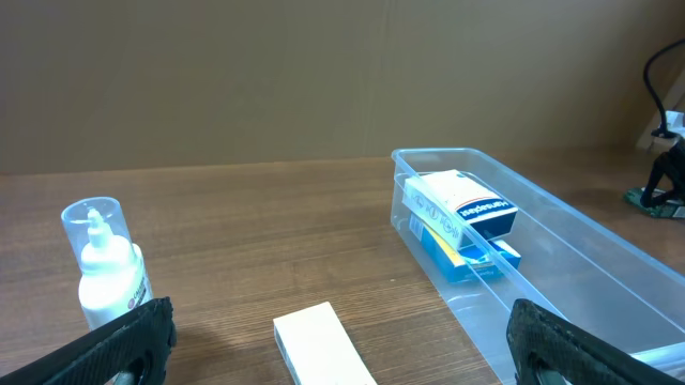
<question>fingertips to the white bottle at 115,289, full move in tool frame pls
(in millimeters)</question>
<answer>138 mm left, 71 mm down, 90 mm forward</answer>
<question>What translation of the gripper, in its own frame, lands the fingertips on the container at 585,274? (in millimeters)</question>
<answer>229 mm right, 138 mm down, 187 mm forward</answer>
